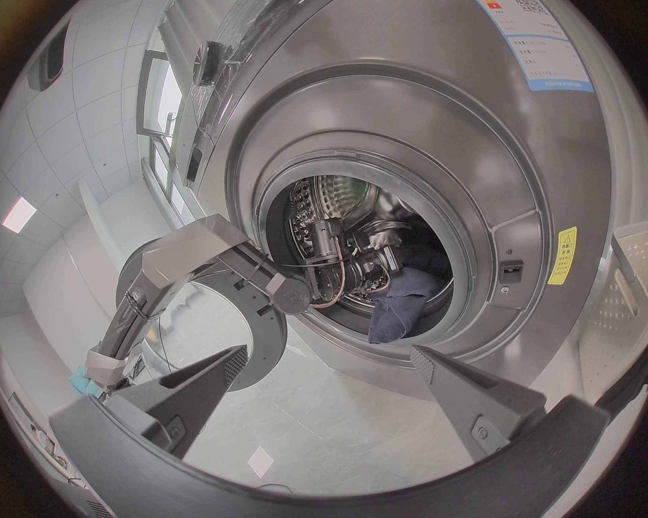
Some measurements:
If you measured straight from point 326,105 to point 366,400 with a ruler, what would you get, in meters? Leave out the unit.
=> 0.683
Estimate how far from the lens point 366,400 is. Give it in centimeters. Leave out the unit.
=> 45.5
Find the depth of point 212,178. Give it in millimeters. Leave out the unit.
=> 256
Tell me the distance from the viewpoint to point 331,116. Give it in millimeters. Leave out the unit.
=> 120
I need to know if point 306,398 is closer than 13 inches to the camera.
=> No.
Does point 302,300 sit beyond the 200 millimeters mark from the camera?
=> Yes.
